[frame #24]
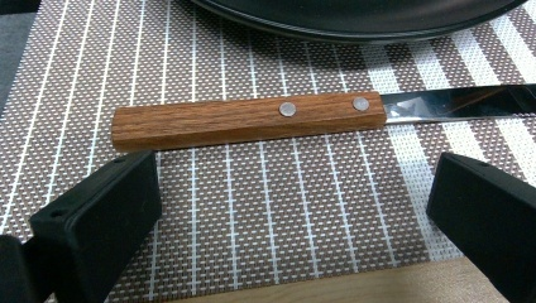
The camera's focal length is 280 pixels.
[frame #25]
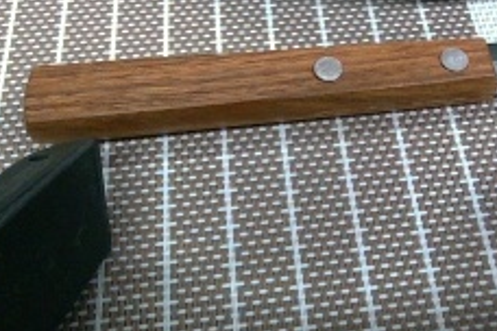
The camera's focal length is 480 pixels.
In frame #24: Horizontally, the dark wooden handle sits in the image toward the left.
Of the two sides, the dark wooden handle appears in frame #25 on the left.
